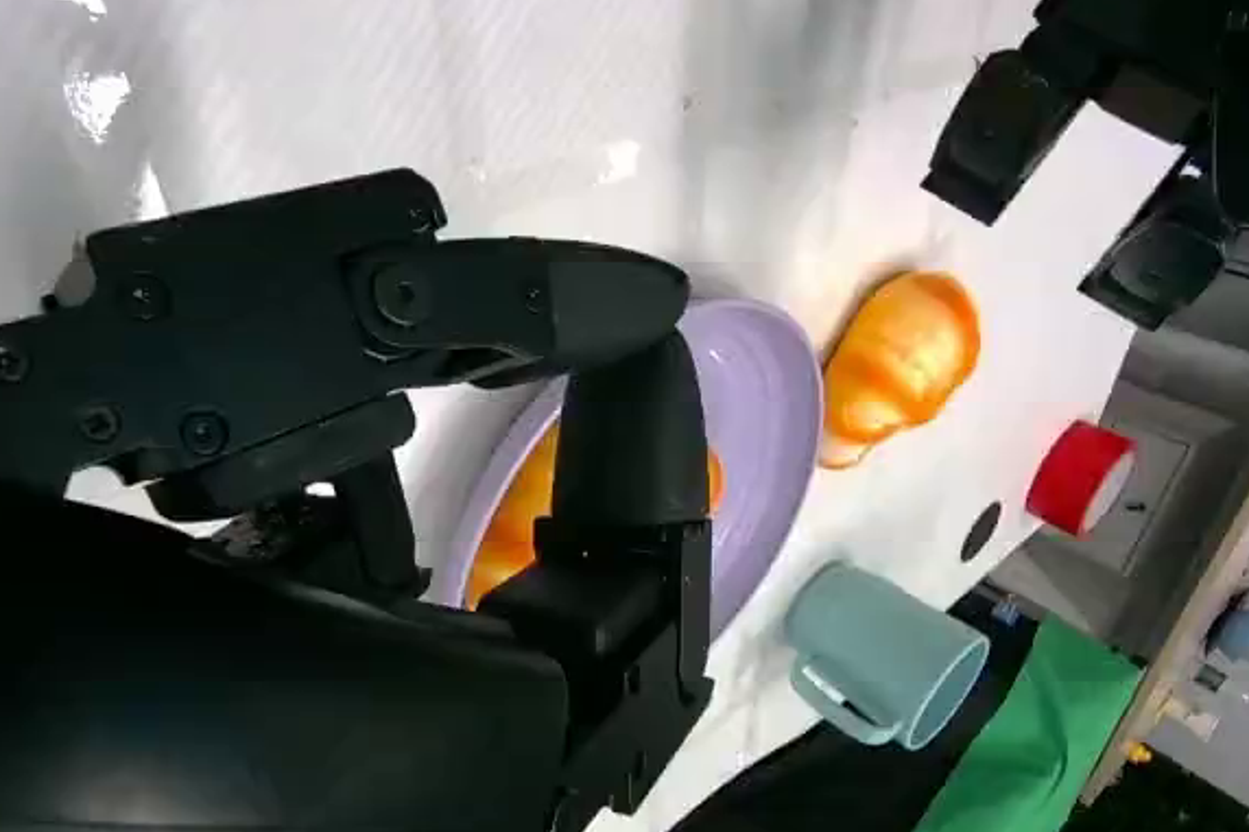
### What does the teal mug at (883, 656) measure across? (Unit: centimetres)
11.3 cm

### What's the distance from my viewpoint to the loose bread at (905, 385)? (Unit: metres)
0.393 m

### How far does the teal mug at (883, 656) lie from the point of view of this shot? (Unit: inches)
18.6 in

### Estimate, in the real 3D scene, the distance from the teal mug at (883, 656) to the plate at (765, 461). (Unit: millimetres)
159 mm

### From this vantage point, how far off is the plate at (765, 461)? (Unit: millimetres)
387 mm

